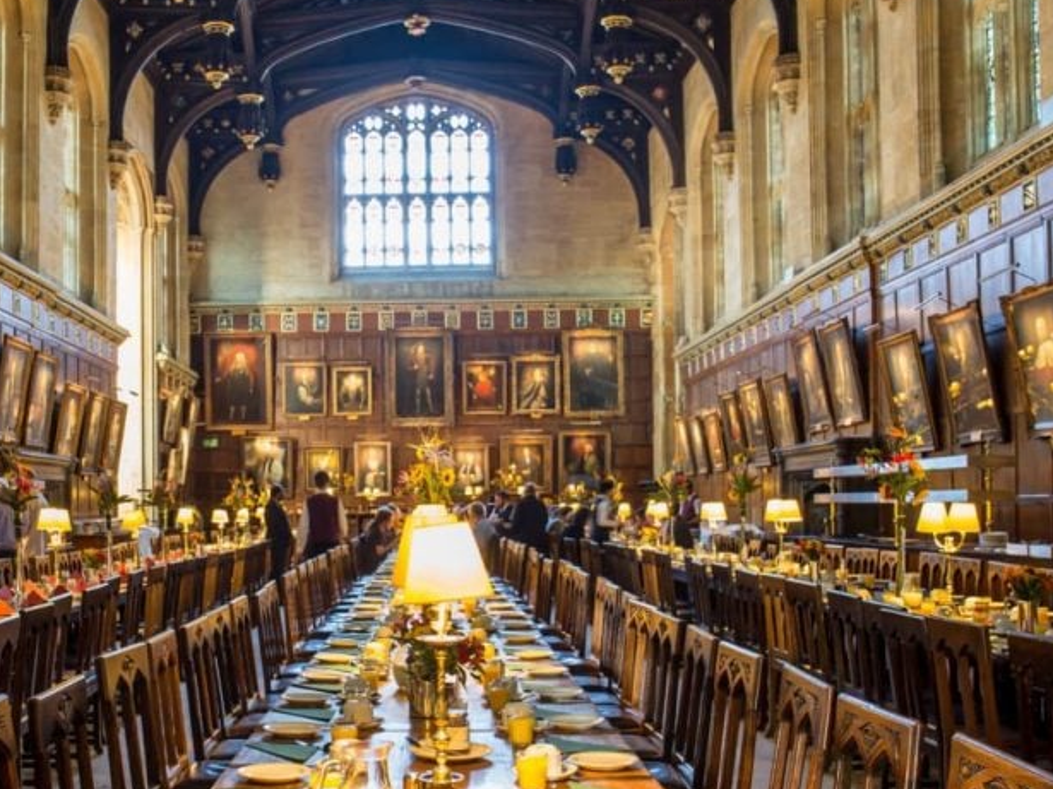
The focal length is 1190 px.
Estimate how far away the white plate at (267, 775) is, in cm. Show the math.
Opposite edges: (235, 771), (307, 771)
True size ~ 18.4 cm
Size in the image = 307 - 235 = 72 px
Depth = focal length * true size / size in the image = 1190 * 18.4 / 72 = 304.1 cm
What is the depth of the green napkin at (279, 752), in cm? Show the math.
Opposite edges: (241, 749), (320, 752)
True size ~ 22.3 cm
Size in the image = sqrt((320 - 241)**2 + (752 - 749)**2) = 79 px
Depth = focal length * true size / size in the image = 1190 * 22.3 / 79 = 335.9 cm
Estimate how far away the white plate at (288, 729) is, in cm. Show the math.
Opposite edges: (262, 729), (321, 730)
True size ~ 18.1 cm
Size in the image = sqrt((321 - 262)**2 + (730 - 729)**2) = 59 px
Depth = focal length * true size / size in the image = 1190 * 18.1 / 59 = 365.1 cm
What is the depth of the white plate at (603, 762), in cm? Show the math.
Opposite edges: (568, 762), (639, 760)
True size ~ 18.6 cm
Size in the image = sqrt((639 - 568)**2 + (762 - 760)**2) = 71 px
Depth = focal length * true size / size in the image = 1190 * 18.6 / 71 = 311.7 cm
